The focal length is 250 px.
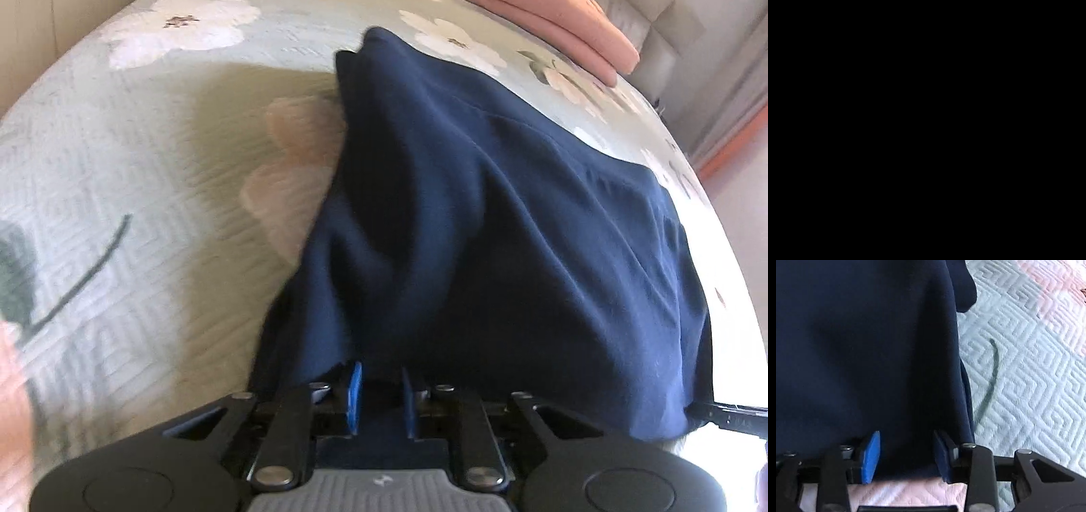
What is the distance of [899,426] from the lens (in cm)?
13.9

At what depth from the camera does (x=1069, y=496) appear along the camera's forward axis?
5.9 cm

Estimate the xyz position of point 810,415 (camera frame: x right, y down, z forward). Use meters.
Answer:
(-0.067, 0.017, 0.129)

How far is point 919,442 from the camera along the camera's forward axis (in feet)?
0.454

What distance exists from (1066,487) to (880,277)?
0.512ft

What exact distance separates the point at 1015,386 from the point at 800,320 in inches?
7.03

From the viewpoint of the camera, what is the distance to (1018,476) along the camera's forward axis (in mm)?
81

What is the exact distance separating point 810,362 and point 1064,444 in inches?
8.41

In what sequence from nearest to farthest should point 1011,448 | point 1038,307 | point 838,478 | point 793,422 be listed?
point 838,478 → point 793,422 → point 1011,448 → point 1038,307

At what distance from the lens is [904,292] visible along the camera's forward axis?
15.1cm

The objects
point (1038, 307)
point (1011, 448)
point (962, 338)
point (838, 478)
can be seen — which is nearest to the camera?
point (838, 478)

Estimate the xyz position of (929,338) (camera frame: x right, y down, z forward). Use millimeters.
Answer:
(-1, -27, 146)

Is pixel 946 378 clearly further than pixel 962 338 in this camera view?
No

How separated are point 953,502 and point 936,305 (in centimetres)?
12.2

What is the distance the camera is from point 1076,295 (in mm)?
282

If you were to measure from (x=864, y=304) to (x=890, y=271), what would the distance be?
31 millimetres

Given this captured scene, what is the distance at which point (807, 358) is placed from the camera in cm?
13.6

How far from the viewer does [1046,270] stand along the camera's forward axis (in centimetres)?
29.0

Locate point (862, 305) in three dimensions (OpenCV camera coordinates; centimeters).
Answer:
(-4.2, -5.1, 14.8)

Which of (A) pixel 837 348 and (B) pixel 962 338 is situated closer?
(A) pixel 837 348

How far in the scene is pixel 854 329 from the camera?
144mm

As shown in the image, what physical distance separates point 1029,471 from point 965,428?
61 millimetres

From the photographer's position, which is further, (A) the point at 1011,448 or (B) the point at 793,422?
(A) the point at 1011,448
